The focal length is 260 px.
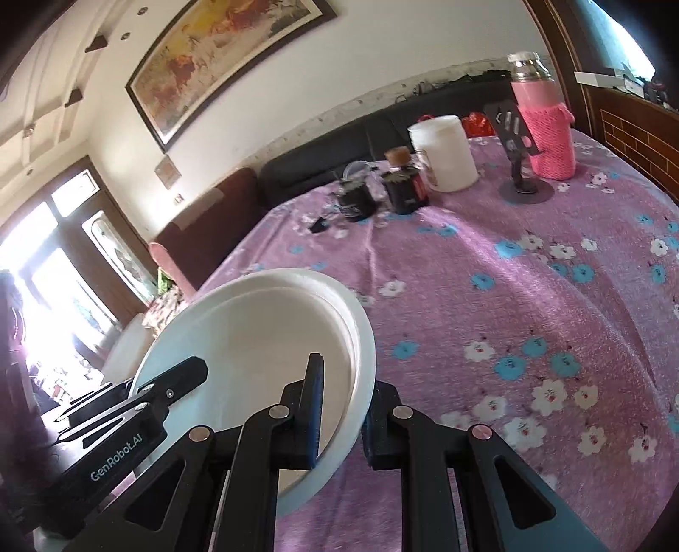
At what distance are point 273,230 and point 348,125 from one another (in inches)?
43.75

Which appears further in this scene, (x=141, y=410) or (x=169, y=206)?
(x=169, y=206)

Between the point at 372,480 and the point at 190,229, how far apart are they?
4.993 ft

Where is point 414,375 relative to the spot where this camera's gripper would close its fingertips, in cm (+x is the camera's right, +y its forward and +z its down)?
(5.6, 4.7, 2.3)

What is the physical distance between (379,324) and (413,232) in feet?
0.46

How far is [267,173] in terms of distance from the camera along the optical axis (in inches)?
62.50

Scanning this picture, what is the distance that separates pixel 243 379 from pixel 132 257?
346.8cm

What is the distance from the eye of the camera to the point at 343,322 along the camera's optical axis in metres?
0.13

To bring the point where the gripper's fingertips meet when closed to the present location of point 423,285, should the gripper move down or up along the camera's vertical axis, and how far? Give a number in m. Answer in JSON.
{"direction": "up", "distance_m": 0.043}

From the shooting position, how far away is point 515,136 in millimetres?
221

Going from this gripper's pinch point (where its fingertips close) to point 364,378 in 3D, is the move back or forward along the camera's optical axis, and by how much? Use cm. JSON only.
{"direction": "back", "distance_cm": 3.7}

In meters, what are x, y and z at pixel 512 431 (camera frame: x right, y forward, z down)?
(0.104, 0.111, 0.081)

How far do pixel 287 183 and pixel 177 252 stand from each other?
31.68 inches

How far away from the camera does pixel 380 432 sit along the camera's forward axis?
0.240 ft

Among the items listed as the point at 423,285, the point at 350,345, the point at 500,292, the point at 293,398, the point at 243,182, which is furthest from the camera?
the point at 243,182

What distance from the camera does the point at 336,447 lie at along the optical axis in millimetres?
74

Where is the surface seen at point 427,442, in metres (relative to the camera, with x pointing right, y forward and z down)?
(0.026, 0.062, 0.043)

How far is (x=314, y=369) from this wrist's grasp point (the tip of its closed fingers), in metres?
0.03

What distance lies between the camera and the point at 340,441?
0.08 metres

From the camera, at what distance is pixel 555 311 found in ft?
0.45

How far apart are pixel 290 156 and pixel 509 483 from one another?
5.803 feet

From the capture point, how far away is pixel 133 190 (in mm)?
2201

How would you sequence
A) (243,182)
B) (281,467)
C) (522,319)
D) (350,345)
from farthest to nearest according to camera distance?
(243,182) → (522,319) → (350,345) → (281,467)

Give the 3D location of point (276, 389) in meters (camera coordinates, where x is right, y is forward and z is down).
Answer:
(-0.038, 0.158, 0.063)

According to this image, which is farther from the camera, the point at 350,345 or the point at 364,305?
the point at 364,305

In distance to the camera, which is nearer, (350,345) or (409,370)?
(350,345)

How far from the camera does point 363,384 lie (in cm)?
9.0
